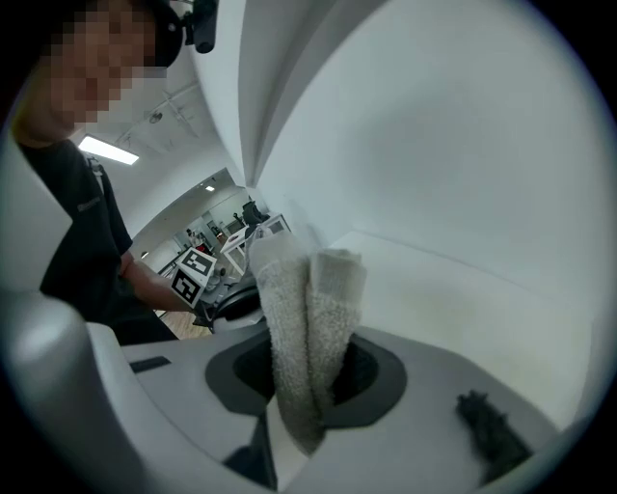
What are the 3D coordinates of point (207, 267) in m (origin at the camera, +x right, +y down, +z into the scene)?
(-0.192, 0.043, 0.243)

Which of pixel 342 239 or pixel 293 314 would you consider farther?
pixel 342 239

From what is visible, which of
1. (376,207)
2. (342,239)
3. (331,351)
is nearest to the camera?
(331,351)

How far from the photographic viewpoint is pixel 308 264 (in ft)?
0.271

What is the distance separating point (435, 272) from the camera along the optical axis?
27.6 cm

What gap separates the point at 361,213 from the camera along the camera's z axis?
0.518m

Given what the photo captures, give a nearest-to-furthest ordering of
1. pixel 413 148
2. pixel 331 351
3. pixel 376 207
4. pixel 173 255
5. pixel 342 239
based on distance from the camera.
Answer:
pixel 331 351, pixel 413 148, pixel 376 207, pixel 342 239, pixel 173 255

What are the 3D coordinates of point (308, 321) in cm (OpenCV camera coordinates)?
(0.0, 4.0, 7.1)

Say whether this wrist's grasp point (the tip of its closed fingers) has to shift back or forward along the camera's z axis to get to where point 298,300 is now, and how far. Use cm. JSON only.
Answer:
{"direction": "back", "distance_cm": 3.2}

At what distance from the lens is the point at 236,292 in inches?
5.96

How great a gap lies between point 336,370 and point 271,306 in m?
0.054

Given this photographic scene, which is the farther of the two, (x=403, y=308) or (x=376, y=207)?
(x=376, y=207)

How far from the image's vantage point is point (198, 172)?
263.3 centimetres

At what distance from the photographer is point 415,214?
315 millimetres

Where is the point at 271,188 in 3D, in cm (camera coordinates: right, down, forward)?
(-44.7, -68.1, 165.8)

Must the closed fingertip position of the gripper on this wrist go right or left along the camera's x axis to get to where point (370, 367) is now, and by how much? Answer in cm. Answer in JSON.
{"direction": "right", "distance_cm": 3.7}

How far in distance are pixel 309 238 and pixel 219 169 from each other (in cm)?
298.1

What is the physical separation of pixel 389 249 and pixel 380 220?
0.330ft

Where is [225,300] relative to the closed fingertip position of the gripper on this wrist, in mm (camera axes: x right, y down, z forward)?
(-91, 12, 44)

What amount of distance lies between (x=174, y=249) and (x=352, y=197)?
7.067 meters

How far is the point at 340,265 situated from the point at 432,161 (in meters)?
0.306

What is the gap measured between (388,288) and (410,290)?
5.0cm

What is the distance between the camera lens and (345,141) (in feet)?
1.180

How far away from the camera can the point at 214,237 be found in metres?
5.113

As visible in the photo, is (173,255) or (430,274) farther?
(173,255)

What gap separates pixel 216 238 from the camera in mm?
5123

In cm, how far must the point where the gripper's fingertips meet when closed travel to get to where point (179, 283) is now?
23.5
